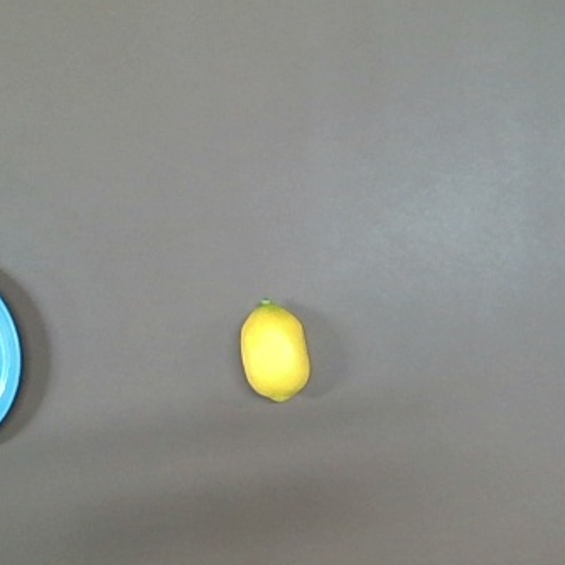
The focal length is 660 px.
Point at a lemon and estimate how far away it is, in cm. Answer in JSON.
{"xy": [272, 336], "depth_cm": 56.8}
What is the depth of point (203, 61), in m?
0.604
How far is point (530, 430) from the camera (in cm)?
61.7
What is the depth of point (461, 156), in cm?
59.8
